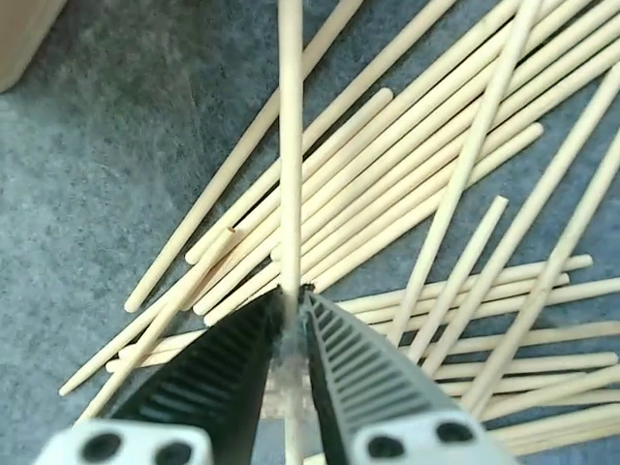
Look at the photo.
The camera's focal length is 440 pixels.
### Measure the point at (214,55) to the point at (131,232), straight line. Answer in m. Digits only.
0.075

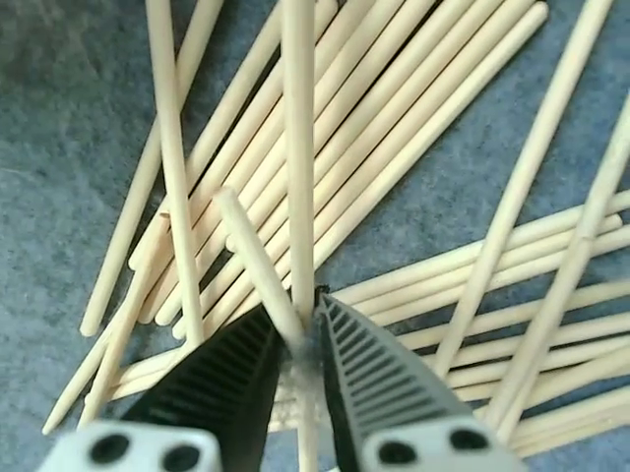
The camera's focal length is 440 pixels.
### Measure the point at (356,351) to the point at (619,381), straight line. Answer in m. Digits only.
0.112

